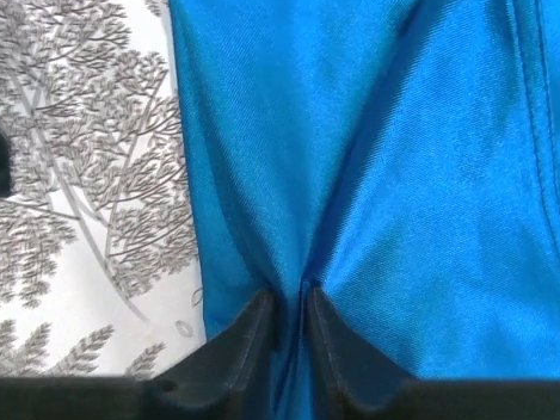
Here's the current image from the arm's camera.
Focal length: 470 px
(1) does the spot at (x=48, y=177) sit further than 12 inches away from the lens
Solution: no
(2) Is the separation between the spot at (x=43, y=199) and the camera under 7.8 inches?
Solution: yes
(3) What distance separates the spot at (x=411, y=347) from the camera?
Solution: The depth of the spot at (x=411, y=347) is 5.9 inches.
